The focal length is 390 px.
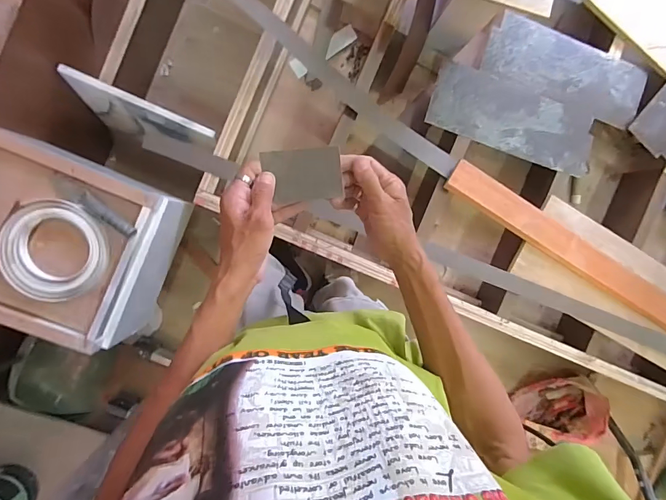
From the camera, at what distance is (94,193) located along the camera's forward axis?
0.815m

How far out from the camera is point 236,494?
0.709ft

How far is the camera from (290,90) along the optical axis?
1.092 metres

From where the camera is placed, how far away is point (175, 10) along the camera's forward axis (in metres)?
1.242

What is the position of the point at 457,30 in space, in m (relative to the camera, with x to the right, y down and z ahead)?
(0.325, -0.566, 0.989)

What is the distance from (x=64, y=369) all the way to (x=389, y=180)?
1410 millimetres

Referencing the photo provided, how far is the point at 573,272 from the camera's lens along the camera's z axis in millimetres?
1013

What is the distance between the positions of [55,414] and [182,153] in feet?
3.595

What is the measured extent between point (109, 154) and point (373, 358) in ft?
4.280

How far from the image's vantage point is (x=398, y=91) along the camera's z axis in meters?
1.098

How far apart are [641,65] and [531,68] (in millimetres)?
312

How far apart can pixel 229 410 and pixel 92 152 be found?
1.166 meters

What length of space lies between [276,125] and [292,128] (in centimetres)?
4.5

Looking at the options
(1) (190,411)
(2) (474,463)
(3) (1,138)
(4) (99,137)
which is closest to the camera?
(2) (474,463)

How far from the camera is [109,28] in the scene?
1.060 meters

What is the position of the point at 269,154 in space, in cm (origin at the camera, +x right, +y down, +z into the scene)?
(-6.8, -10.5, 43.5)

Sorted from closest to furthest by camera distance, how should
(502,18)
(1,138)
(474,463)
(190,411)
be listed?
1. (474,463)
2. (190,411)
3. (1,138)
4. (502,18)

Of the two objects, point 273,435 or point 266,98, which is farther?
point 266,98

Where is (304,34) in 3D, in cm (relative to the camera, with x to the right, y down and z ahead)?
(-7.4, -58.4, 106.7)

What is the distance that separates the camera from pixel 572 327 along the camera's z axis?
1108 millimetres

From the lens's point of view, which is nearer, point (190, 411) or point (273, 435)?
point (273, 435)

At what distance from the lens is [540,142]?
100.8 cm

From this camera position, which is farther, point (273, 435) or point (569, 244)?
point (569, 244)
